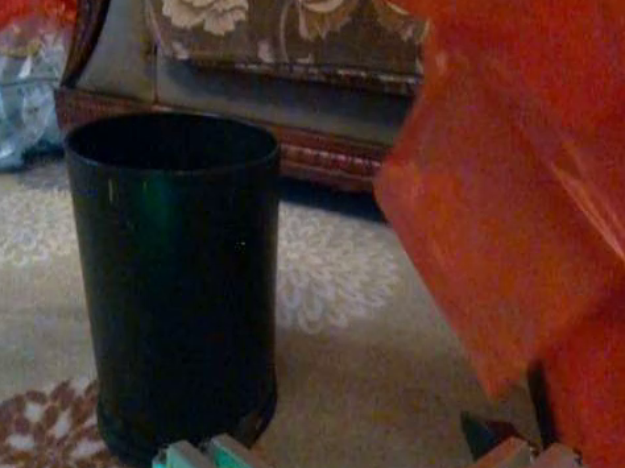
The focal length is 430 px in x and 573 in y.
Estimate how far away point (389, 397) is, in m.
0.61
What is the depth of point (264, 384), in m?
0.53
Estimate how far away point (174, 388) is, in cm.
44.6
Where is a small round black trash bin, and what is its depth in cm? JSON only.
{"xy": [176, 189], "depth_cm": 37.6}
